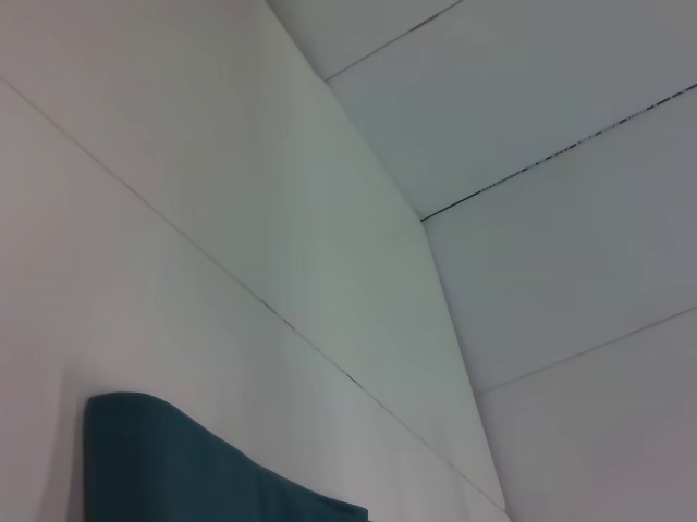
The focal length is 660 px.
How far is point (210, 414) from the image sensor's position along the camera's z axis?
38.3cm

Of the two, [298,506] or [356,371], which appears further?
[356,371]

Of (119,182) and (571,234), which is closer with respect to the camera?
(119,182)

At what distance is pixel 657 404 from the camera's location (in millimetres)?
934

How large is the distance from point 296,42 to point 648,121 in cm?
62.9

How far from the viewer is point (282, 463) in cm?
43.2

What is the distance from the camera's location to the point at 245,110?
65.9cm

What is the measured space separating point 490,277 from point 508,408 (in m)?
0.24

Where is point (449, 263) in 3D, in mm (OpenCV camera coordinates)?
(200, -4, 1233)

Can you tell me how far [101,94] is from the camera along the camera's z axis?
0.43 metres

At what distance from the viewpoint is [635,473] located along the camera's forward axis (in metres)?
0.90

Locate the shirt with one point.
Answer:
(185, 474)

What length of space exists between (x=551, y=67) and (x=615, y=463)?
0.62 metres

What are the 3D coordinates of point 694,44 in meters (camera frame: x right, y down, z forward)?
(0.579, -0.365, 1.099)

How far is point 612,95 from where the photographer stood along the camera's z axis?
1.15 m

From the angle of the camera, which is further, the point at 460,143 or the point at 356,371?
the point at 460,143

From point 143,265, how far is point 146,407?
0.11m

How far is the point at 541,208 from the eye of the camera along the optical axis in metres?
1.19
